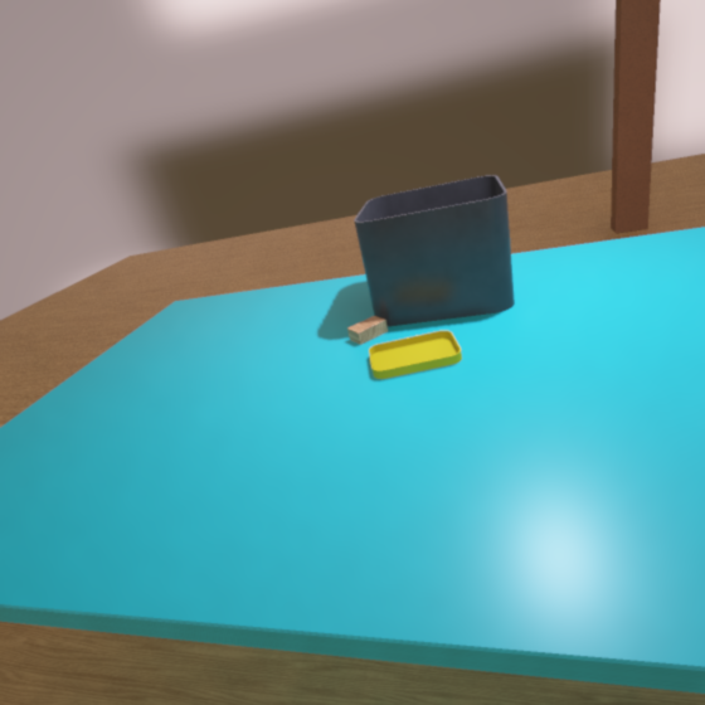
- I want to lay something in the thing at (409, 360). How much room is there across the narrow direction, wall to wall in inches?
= 3.7
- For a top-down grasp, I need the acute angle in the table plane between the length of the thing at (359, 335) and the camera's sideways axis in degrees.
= 34
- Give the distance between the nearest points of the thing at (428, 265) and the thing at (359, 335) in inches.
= 0.4
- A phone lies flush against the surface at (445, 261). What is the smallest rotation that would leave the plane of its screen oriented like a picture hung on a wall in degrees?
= 0
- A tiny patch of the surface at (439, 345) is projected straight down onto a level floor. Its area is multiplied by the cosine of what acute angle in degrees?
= 1
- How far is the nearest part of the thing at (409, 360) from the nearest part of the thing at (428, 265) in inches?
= 3.1
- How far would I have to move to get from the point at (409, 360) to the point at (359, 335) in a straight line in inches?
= 5.0
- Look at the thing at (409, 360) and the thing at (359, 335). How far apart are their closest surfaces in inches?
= 2.0
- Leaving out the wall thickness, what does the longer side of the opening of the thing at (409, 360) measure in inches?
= 5.5
